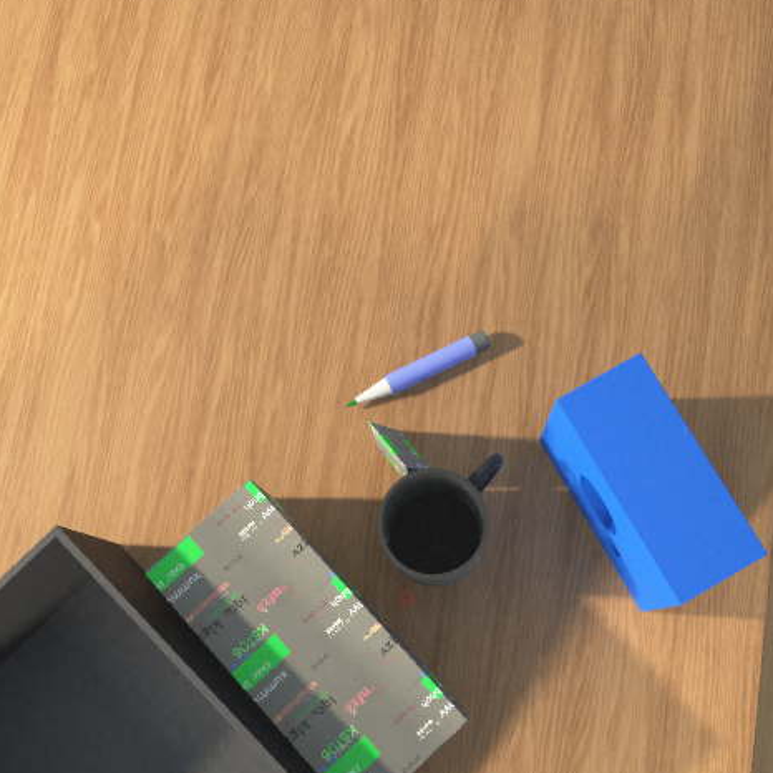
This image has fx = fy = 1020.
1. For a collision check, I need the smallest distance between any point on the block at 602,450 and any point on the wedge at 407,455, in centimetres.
9.0
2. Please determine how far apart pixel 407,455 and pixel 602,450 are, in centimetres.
16.1
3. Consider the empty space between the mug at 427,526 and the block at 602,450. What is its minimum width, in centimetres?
4.0
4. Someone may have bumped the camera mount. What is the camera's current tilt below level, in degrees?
75
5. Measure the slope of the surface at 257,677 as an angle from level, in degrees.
0
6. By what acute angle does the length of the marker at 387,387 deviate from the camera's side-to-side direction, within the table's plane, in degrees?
26
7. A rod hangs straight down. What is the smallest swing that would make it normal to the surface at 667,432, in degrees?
0
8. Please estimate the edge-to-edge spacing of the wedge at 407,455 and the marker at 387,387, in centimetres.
2.9
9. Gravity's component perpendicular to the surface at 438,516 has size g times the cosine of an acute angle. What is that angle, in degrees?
0
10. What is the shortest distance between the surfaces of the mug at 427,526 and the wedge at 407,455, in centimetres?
0.6
